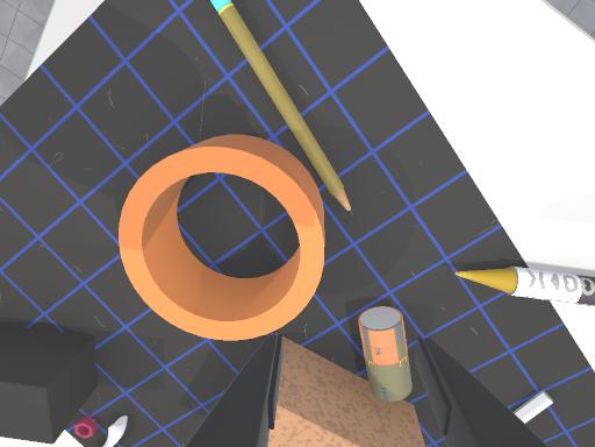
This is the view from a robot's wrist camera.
### Depth ordering question: the battery located at (x=386, y=353) in front of the nut located at (x=86, y=426) relative to the camera?
yep

### Say how far the box located at (x=335, y=408) is from pixel (x=55, y=225). Use centimeters.
19.8

### Tell me if the pen located at (x=281, y=99) is farther away than pixel (x=55, y=225).
nope

### Give the depth of the marker located at (x=537, y=284) relative to the camera. Use centimeters.
21.9

